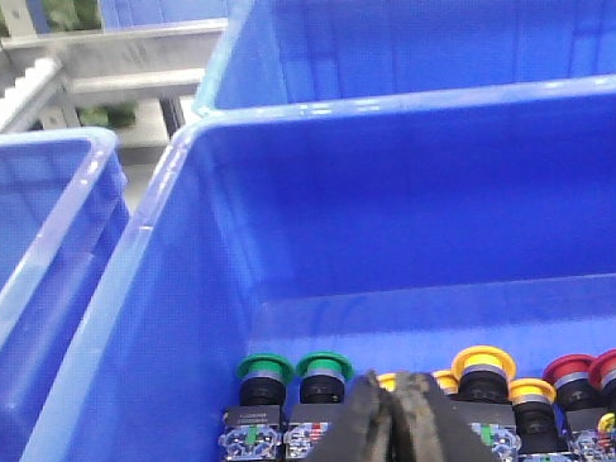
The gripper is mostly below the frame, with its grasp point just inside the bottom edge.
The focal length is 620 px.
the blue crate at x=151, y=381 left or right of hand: Left
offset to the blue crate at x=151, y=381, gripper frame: 11.1 cm to the left / 7.8 cm down / 16.5 cm forward
